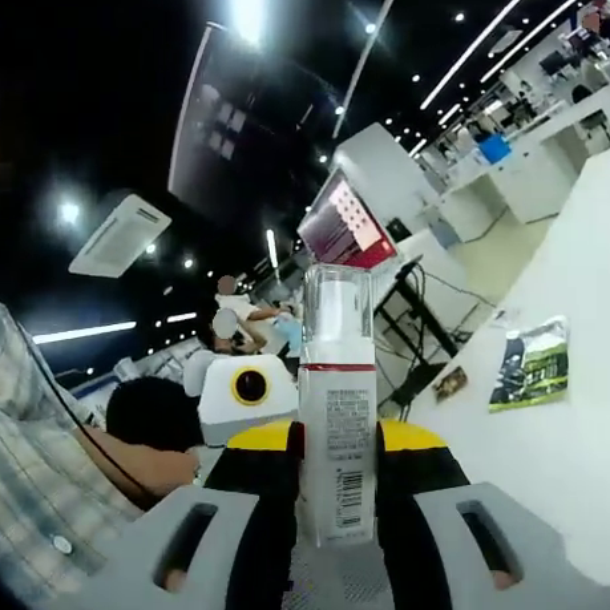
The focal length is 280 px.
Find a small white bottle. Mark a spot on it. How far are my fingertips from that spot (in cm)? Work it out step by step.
Where the fingertips would meet: pixel (359, 413), depth ≈ 12.8 cm
Small white bottle: pixel (338, 404), depth ≈ 9.8 cm
Forward = object depth - fingertip depth = 9.8 - 12.8 = -3.0 cm
Right of the fingertips ≈ -1.0 cm
Down from the fingertips ≈ -1.7 cm
Straight-line distance = sqrt(forward^2 + right^2 + down^2) = sqrt((-3.0)^2 + (-1.0)^2 + (-1.7)^2) = 3.6 cm
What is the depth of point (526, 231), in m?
2.345
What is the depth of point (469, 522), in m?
0.044
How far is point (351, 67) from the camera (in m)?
2.707
